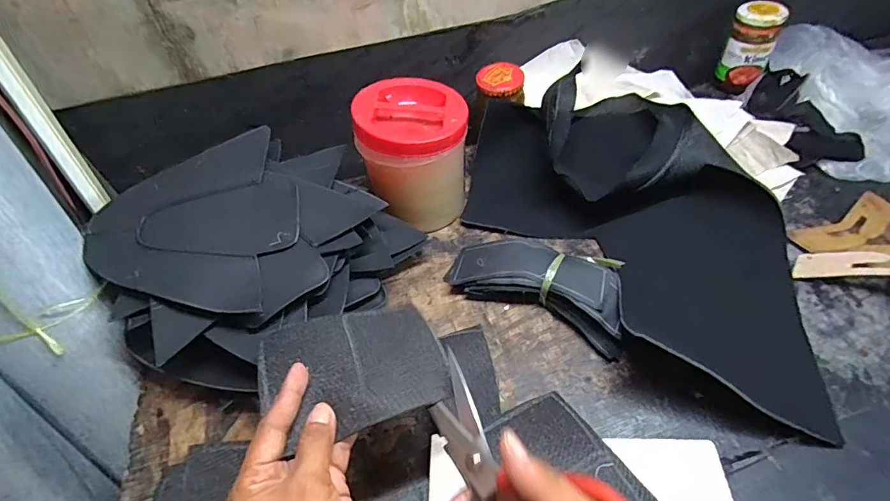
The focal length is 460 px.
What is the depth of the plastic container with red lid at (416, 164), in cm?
52.6
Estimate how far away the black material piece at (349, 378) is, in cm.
34.0
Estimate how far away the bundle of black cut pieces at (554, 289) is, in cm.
46.6
